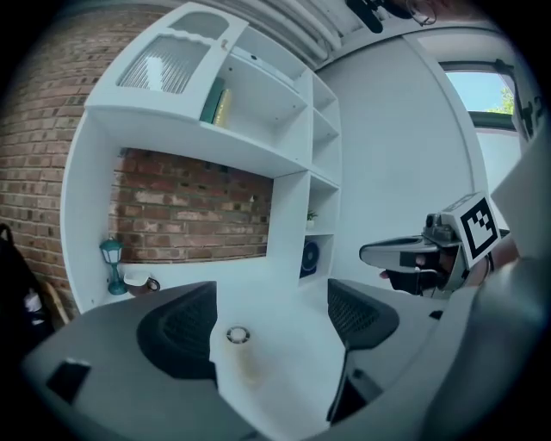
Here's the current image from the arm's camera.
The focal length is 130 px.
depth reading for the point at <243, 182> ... 69 cm
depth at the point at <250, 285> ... 56 cm
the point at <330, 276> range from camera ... 73 cm
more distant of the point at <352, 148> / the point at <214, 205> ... the point at <352, 148>
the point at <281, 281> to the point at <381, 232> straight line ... 59 cm
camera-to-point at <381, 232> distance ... 58 cm
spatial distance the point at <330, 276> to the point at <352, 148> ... 82 cm
